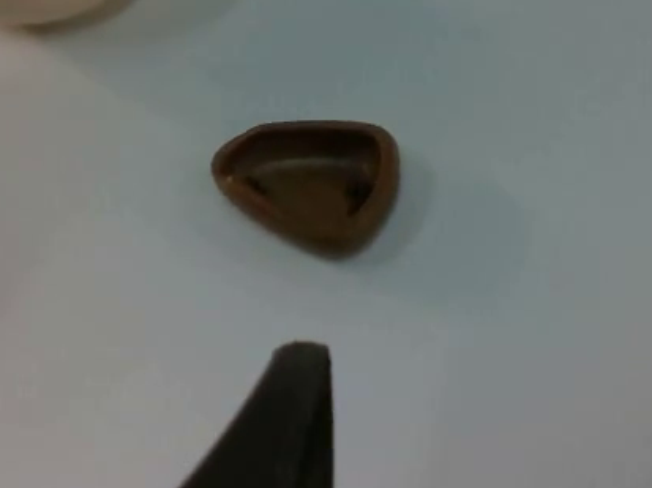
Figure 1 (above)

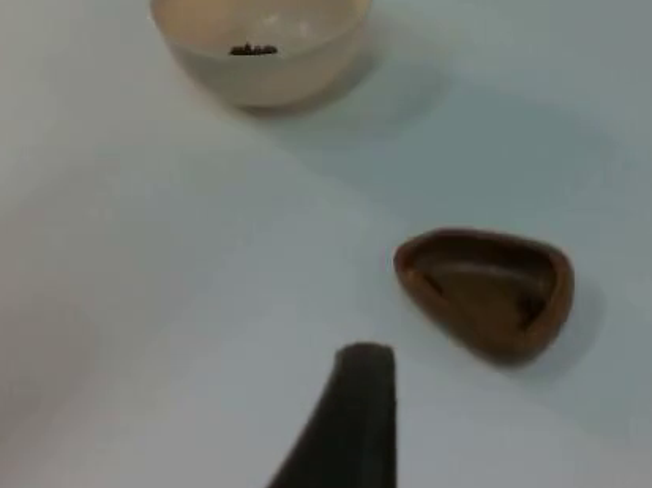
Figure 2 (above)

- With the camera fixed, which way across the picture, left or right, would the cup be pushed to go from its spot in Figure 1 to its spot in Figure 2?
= right
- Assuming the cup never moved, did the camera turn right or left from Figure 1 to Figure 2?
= left
